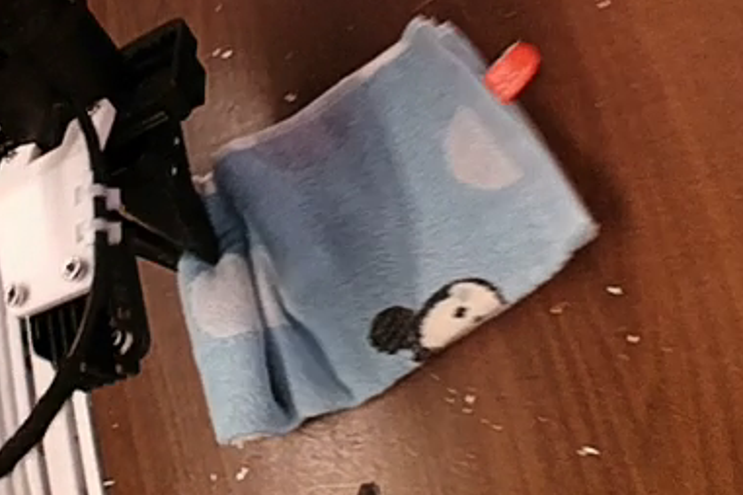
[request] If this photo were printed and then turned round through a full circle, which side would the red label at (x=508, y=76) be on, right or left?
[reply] Right.
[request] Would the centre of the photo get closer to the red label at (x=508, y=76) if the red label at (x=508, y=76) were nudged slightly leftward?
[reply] Yes.
